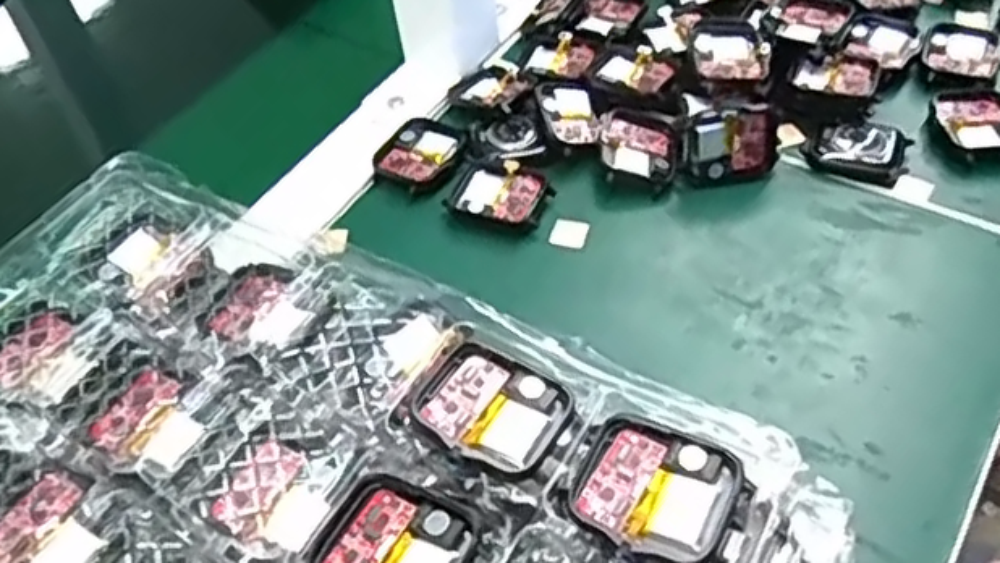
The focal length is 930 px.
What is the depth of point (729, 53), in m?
0.463
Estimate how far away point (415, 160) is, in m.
0.466
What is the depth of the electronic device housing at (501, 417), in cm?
28.0
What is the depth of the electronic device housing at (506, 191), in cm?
44.4
